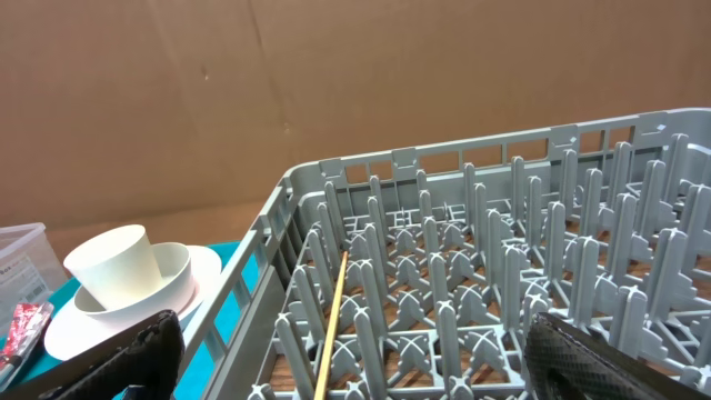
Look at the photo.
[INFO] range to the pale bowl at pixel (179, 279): 381 millimetres
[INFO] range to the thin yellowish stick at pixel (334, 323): 307 millimetres
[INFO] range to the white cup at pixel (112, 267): 356 millimetres
